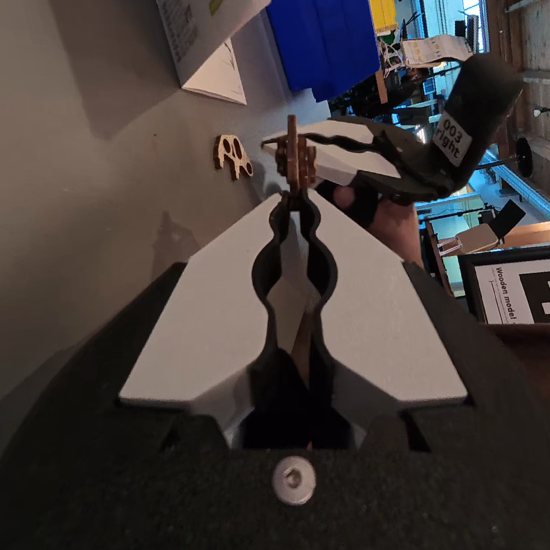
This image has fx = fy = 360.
please estimate depth for the point at 72,211
(Unit: m)
0.119 m.

Is the point at 480,234 nearer than 5 m to the camera or not?
Yes.

Give me the range from the camera to the point at 499,163. (Unit: m)
3.623 m.

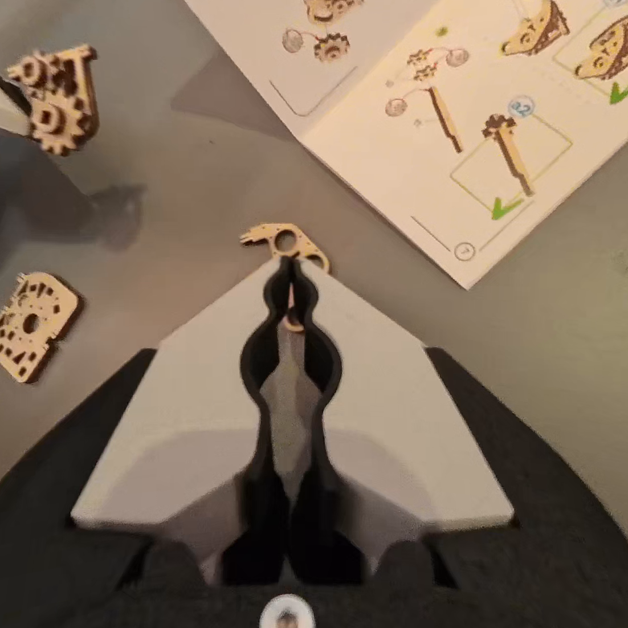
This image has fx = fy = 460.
please estimate depth for the point at 608,270
(Unit: m)
0.145 m.

Is the point at 471,19 nearer than 0.1 m to the camera or not?
No.

Give me the range from the camera to the point at 31,328. (Unit: m)
0.205 m.

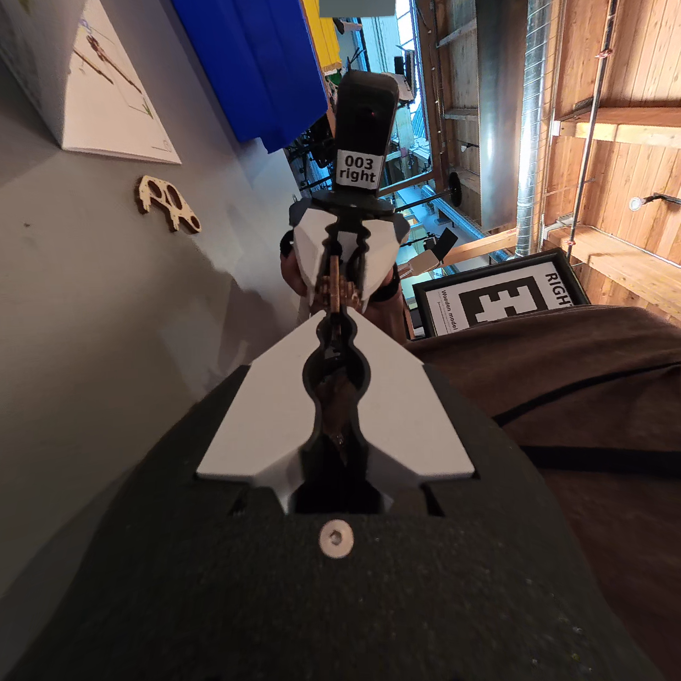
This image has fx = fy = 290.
please estimate depth for the point at 93,188
(Unit: m)
0.122 m.

Is the point at 311,208 nearer than 0.1 m to the camera or not?
No.

Give me the range from the camera to the point at 231,369. (Unit: m)
0.185 m.

